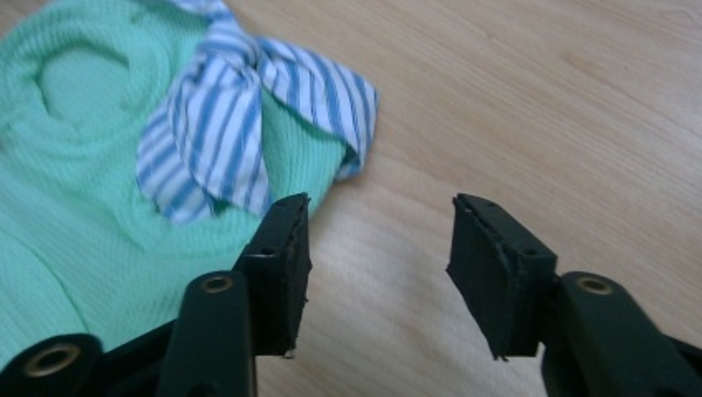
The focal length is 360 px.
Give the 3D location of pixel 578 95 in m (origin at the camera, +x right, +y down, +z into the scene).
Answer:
(0.103, -0.047, 0.161)

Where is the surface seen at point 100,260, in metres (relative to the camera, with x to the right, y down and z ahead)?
(-0.093, 0.023, 0.133)

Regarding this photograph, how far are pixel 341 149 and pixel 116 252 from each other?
93 mm

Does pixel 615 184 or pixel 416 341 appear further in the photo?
pixel 615 184

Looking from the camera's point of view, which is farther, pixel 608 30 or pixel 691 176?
pixel 608 30

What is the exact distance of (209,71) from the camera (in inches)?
5.43

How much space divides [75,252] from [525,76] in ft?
0.664

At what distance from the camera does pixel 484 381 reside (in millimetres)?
119

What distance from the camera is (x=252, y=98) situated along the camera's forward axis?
0.132 meters

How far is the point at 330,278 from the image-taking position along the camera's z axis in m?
0.133

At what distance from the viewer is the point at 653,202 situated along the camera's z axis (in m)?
0.142

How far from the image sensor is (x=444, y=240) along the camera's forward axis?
0.138 metres

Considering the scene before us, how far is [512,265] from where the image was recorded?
0.229 ft

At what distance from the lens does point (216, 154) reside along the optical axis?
0.417ft

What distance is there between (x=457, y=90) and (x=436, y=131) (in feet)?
0.081

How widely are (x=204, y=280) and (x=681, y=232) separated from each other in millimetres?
169

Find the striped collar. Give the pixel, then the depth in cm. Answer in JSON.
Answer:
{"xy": [240, 106], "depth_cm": 13.1}

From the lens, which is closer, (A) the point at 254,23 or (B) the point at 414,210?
(B) the point at 414,210
